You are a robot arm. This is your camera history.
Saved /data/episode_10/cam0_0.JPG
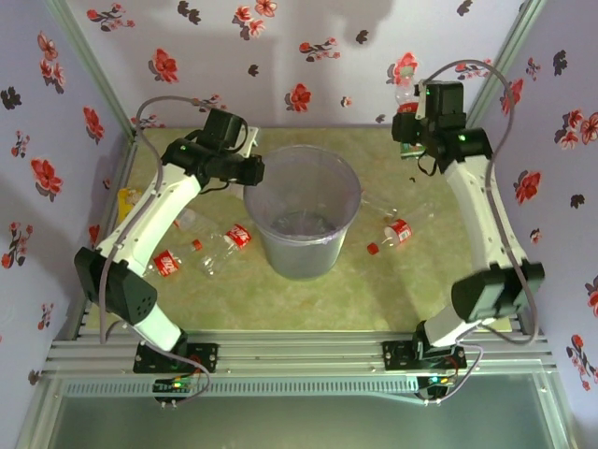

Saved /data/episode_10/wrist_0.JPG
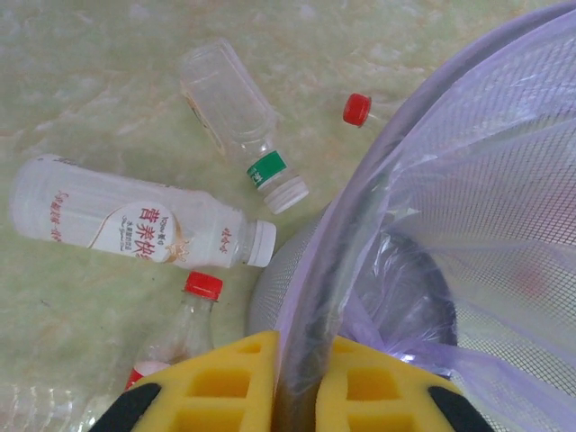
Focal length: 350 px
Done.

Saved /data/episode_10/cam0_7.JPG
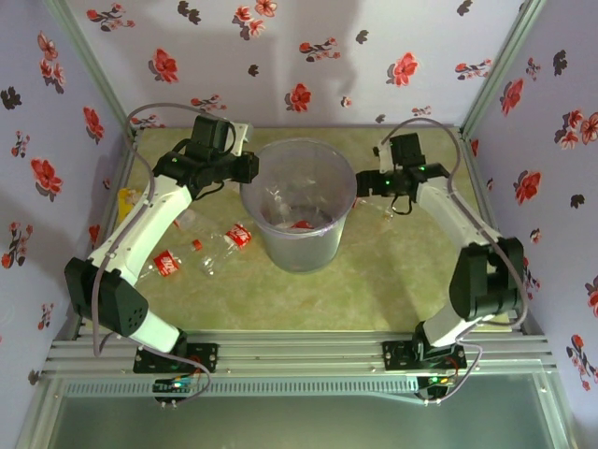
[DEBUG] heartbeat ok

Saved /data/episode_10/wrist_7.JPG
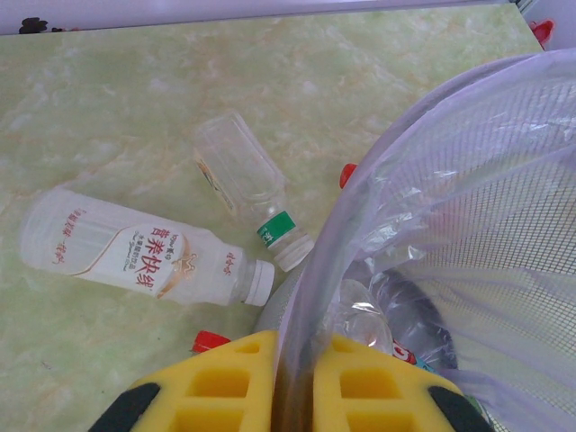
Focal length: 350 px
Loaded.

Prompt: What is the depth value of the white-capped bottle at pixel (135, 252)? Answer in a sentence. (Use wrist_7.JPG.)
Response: Measured from the camera, the white-capped bottle at pixel (135, 252) is 27.3 centimetres away.

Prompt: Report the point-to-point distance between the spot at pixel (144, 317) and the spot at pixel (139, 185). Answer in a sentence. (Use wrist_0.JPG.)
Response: The estimated distance from the spot at pixel (139, 185) to the spot at pixel (144, 317) is 12.2 centimetres.

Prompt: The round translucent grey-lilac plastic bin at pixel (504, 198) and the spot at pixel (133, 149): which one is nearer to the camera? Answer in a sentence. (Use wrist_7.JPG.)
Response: Out of the round translucent grey-lilac plastic bin at pixel (504, 198) and the spot at pixel (133, 149), closest to the camera is the round translucent grey-lilac plastic bin at pixel (504, 198).

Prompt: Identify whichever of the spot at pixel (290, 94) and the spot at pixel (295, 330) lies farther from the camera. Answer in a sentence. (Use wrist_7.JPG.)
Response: As for the spot at pixel (290, 94) and the spot at pixel (295, 330), the farther away is the spot at pixel (290, 94).

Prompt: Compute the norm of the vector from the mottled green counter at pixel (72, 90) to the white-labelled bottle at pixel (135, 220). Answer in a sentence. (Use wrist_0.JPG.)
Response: The distance of the mottled green counter at pixel (72, 90) from the white-labelled bottle at pixel (135, 220) is about 16.4 centimetres.

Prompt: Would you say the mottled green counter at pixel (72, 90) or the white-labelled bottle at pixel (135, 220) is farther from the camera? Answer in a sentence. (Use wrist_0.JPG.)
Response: In terms of distance to the camera, between the mottled green counter at pixel (72, 90) and the white-labelled bottle at pixel (135, 220) the larger belongs to the mottled green counter.

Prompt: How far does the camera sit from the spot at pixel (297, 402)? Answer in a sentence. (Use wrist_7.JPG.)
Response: In camera coordinates, the spot at pixel (297, 402) has a depth of 7.3 centimetres.

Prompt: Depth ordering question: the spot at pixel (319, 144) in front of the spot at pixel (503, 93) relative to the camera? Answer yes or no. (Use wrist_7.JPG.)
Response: no

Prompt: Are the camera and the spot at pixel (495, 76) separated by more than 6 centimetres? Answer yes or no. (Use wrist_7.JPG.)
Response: yes

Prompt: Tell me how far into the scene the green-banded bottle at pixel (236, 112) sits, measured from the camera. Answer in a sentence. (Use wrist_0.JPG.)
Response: The green-banded bottle at pixel (236, 112) appears at a camera distance of 31.5 centimetres.

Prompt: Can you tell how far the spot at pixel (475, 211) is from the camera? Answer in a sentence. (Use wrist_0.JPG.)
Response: The distance from the camera to the spot at pixel (475, 211) is 21.2 centimetres.

